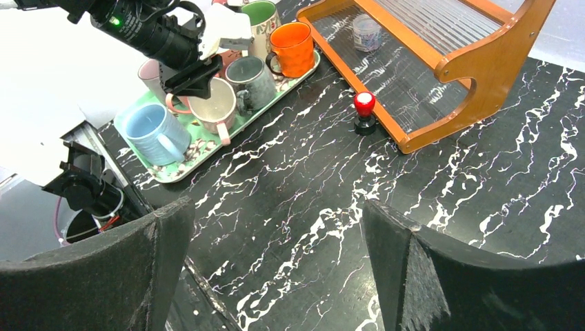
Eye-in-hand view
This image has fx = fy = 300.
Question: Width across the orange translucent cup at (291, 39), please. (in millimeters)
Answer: Approximately 85 millimeters.

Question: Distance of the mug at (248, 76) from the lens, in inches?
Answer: Roughly 23.2 inches from the viewpoint.

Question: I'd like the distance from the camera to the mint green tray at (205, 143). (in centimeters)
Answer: I'd say 61.7 centimeters.

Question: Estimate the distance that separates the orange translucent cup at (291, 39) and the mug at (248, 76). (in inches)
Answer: Approximately 5.4 inches.

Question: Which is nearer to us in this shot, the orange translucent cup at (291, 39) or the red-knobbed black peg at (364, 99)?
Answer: The red-knobbed black peg.

